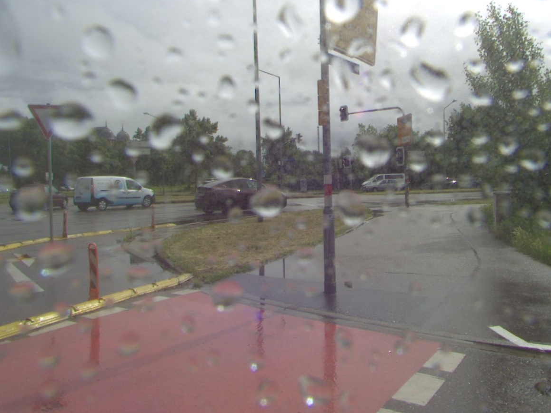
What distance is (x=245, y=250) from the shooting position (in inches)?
412

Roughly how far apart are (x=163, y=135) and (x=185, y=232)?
56.9 m

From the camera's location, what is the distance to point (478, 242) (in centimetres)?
1020

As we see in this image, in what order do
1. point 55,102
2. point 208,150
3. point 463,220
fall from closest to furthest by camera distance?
point 55,102 → point 463,220 → point 208,150

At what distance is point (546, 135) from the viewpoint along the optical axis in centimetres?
1191

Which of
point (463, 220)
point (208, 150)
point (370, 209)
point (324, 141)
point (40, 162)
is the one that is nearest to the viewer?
point (324, 141)

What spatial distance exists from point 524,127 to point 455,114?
1962 inches

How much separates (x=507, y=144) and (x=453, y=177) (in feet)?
175

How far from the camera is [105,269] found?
243 inches

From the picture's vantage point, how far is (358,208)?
2302 centimetres

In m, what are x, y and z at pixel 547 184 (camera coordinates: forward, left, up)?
(12.54, -7.57, 0.57)

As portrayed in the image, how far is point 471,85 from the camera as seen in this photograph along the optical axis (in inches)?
499

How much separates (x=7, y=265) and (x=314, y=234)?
286 inches

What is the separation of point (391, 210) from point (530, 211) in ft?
40.2

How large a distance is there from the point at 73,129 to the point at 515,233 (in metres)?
9.61

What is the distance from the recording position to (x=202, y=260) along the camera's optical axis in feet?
30.1

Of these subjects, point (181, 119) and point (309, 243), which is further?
point (181, 119)

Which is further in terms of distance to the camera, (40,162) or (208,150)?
(40,162)

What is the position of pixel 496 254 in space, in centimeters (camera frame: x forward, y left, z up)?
(855, -414, -87)

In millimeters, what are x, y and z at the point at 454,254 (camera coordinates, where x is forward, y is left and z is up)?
(8885, -3457, -888)

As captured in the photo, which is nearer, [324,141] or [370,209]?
[324,141]

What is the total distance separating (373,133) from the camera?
56.9m

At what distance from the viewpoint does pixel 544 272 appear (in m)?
7.07
